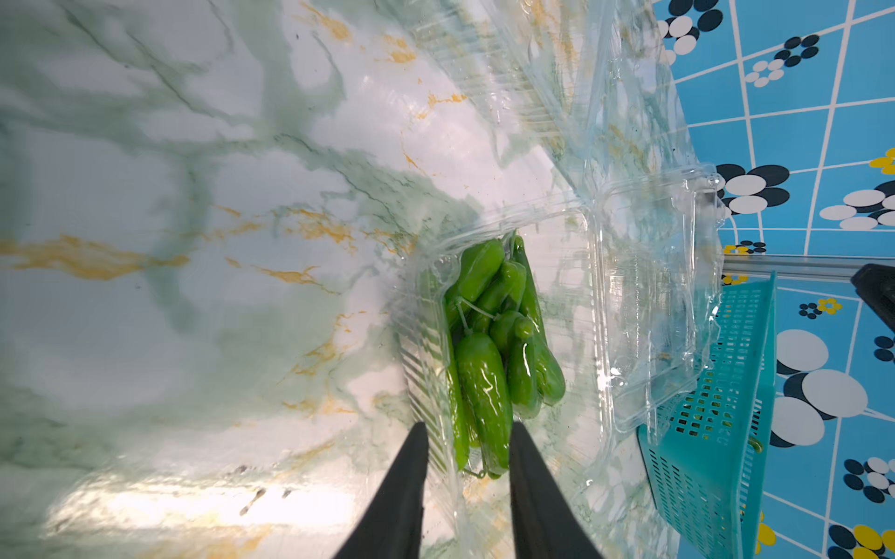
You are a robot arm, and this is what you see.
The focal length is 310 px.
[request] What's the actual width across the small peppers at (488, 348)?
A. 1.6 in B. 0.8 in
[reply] B.
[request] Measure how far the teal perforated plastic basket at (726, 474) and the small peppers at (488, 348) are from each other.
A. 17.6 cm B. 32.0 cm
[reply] B.
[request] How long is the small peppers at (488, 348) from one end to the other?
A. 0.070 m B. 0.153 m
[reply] A.
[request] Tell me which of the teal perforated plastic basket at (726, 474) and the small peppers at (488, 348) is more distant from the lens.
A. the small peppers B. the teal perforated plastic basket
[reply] B.
